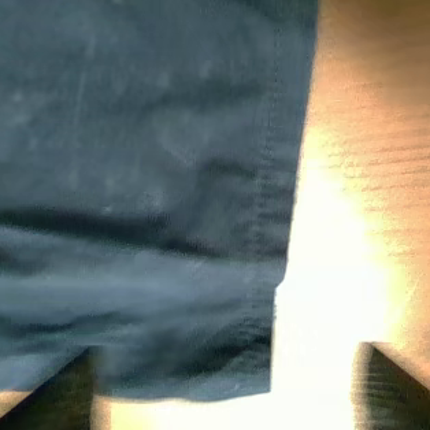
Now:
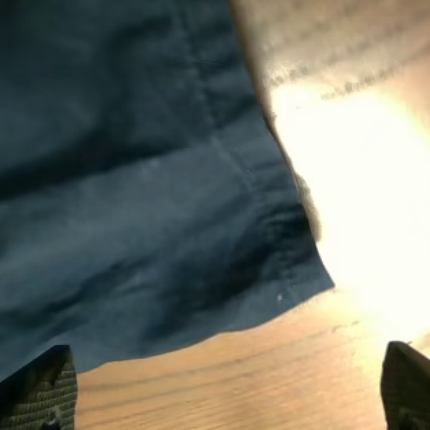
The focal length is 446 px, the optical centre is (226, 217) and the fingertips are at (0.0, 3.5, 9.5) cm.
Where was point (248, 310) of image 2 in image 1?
[208, 387]
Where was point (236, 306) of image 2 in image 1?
[200, 381]
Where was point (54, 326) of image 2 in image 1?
[33, 343]
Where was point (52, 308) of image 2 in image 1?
[37, 328]
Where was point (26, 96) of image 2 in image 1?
[123, 170]
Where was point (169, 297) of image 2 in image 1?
[142, 356]
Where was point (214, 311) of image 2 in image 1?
[181, 379]
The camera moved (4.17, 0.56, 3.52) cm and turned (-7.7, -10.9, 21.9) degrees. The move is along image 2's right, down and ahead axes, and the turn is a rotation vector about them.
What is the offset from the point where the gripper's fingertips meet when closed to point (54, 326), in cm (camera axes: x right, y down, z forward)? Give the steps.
Same point in image 1: (33, 343)
Lens distortion: small
Corrected for the turn = (33, 343) rotated by (7.7, 10.9, -21.9) degrees = (174, 319)
Parallax in x = 174 - 54 = 120 px
Pixels from centre = 174 - 226 = -52 px
Depth = (focal length * move right - pixels from centre * move ahead) / parallax = (446 * 4.17 - (-52) * 3.52) / 120 = (1859.82 - (-183.04)) / 120 = 2042.86 / 120 = 17.0 cm
Right of the camera = (x - centre x) * depth / focal length = (54 - 226) * 17.0 / 446 = -6.6 cm
Down from the camera = (y - centre y) * depth / focal length = (326 - 217) * 17.0 / 446 = 4.2 cm
From the fingertips = (right, down, depth) - fingertips = (-6.6, 4.2, 17.0) - (0.0, 3.5, 9.5) = (-6.6, 0.7, 7.5) cm
Would closing now pinch that exact spot? no
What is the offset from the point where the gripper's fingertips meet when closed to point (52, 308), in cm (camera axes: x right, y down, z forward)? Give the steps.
Same point in image 1: (37, 328)
Lens distortion: small
Corrected for the turn = (37, 328) rotated by (7.7, 10.9, -21.9) degrees = (172, 305)
Parallax in x = 172 - 52 = 120 px
Pixels from centre = 172 - 226 = -54 px
Depth = (focal length * move right - pixels from centre * move ahead) / parallax = (446 * 4.17 - (-54) * 3.52) / 120 = (1859.82 - (-190.08)) / 120 = 2049.9 / 120 = 17.1 cm
Right of the camera = (x - centre x) * depth / focal length = (52 - 226) * 17.1 / 446 = -6.7 cm
Down from the camera = (y - centre y) * depth / focal length = (308 - 217) * 17.1 / 446 = 3.5 cm
From the fingertips = (right, down, depth) - fingertips = (-6.7, 3.5, 17.1) - (0.0, 3.5, 9.5) = (-6.7, 0.0, 7.6) cm
Would closing now pinch that exact spot? no
